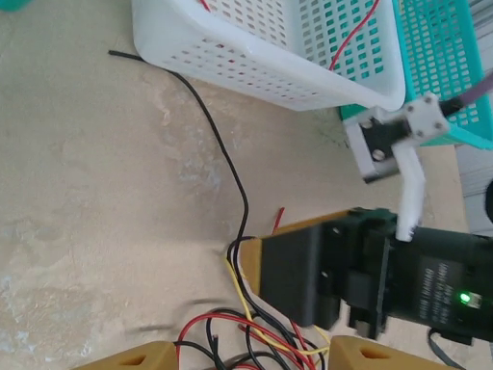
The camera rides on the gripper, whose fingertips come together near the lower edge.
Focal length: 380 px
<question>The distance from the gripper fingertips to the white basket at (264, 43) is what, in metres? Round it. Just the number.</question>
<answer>0.20</answer>
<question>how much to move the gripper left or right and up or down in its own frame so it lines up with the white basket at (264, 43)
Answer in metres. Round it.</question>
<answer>0.01 right / 0.07 up</answer>
